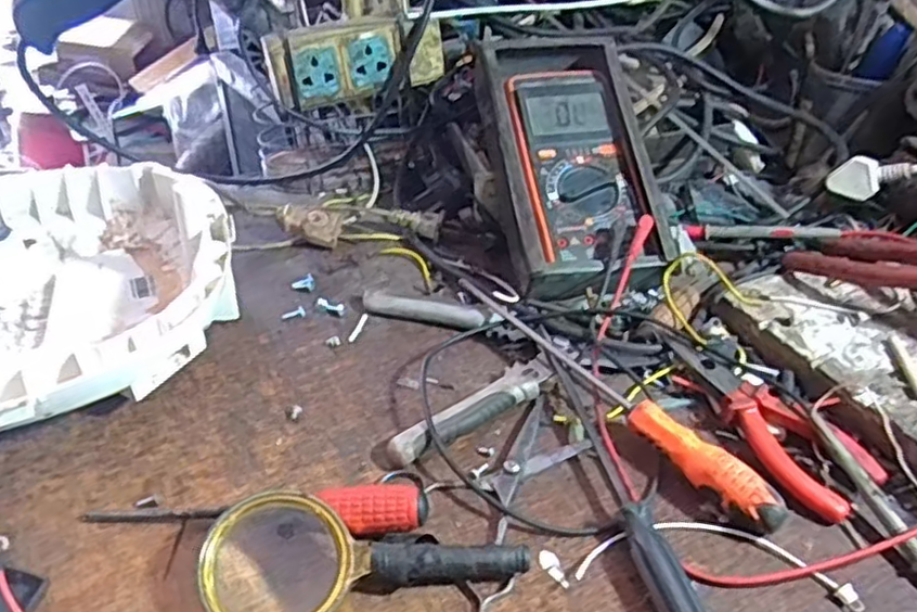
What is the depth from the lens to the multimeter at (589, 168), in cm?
57.1
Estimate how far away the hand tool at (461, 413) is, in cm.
44.9
